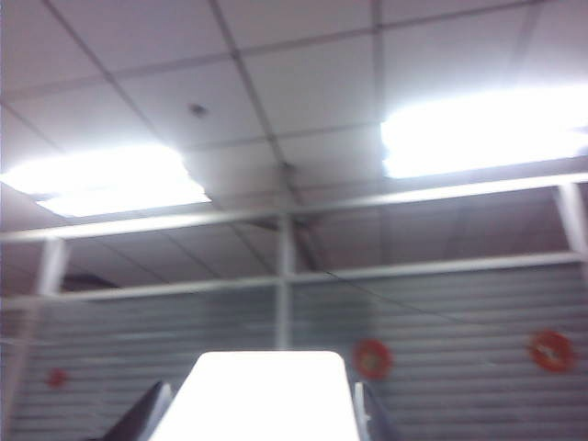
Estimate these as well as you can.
Let me know the depth of point (144, 420). In centimeters, please. Format: JSON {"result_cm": 8.6}
